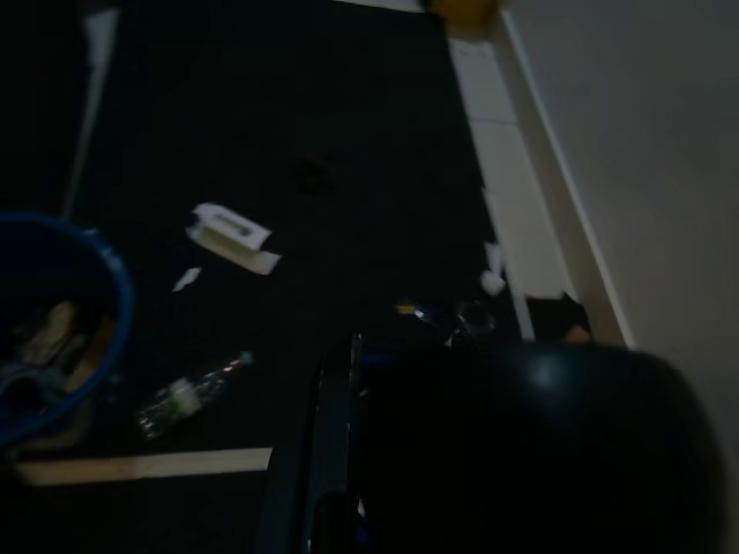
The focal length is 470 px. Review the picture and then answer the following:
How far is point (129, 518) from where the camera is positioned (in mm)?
650

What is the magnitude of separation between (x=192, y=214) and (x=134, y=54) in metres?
0.429

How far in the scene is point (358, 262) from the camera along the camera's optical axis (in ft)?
3.007

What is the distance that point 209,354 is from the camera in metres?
0.775

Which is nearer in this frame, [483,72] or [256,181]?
[256,181]

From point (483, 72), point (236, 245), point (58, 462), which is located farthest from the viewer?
point (483, 72)

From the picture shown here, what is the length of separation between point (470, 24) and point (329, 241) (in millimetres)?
837

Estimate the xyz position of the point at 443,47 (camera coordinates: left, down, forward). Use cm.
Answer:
(-18.5, -61.1, 126.7)

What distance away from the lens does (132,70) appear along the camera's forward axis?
39.48 inches

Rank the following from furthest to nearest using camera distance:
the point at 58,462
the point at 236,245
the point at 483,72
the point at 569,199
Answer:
the point at 483,72
the point at 569,199
the point at 236,245
the point at 58,462

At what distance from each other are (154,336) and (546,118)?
0.938m

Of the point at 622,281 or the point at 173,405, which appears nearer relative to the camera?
the point at 173,405

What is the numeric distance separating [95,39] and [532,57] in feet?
3.250

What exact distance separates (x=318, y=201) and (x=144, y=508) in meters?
0.600

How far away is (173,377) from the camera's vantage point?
0.743m

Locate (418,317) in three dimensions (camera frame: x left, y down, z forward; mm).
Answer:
(-82, 79, 891)

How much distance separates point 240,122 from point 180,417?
0.612 m

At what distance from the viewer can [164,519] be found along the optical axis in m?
0.660

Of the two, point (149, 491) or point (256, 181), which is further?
point (256, 181)

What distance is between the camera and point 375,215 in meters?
0.974

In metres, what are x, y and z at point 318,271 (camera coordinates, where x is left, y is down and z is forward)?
(0.106, -0.007, 0.889)

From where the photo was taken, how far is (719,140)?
2.279 feet

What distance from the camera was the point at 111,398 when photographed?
710mm
